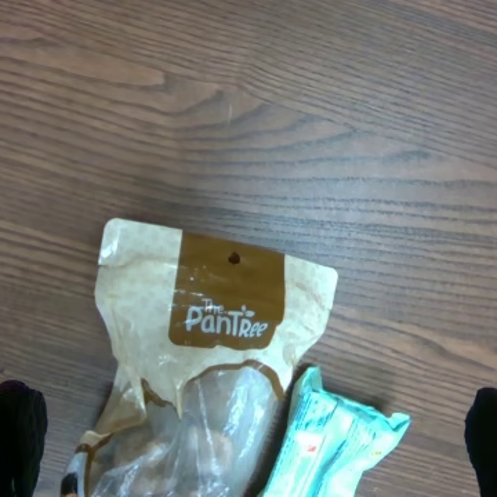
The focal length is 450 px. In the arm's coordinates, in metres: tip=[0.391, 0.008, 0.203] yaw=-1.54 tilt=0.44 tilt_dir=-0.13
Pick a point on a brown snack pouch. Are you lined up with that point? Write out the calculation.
Brown snack pouch: at (214, 304)
Spot straight below the gripper: (228, 303)
Offset right in the image: about -0.008 m
Offset up in the image: about 0.000 m
Image right, in the arm's axes = (cos(yaw), sin(yaw)) = (cos(-1.54), sin(-1.54)) = (0.031, -1.000)
Image up, in the arm's axes = (-sin(yaw), cos(yaw)) = (1.000, 0.031)
Move = offset right * image right + offset up * image up = -0.008 * (0.031, -1.000) + 0.000 * (1.000, 0.031) = (0.000, 0.008) m
Goal = tip + move = (0.391, 0.008) + (0.000, 0.008) = (0.391, 0.016) m
Length of the move = sqrt(0.000^2 + 0.008^2) = 0.008 m
Lined up (within 0.02 m)? 0.008 < 0.02, so yes
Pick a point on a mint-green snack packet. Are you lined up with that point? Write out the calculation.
Mint-green snack packet: at (343, 435)
Spot straight below the gripper: (228, 303)
Offset right in the image: about 0.071 m
Offset up in the image: about -0.082 m
Image right, in the arm's axes = (cos(yaw), sin(yaw)) = (cos(-1.54), sin(-1.54)) = (0.031, -1.000)
Image up, in the arm's axes = (-sin(yaw), cos(yaw)) = (1.000, 0.031)
Move = offset right * image right + offset up * image up = 0.071 * (0.031, -1.000) + (-0.082) * (1.000, 0.031) = (-0.080, -0.074) m
Goal = tip + move = (0.391, 0.008) + (-0.080, -0.074) = (0.311, -0.066) m
Length of the move = sqrt((-0.080)^2 + (-0.074)^2) = 0.109 m
Lined up (within 0.02 m)? 0.109 >= 0.02, so no
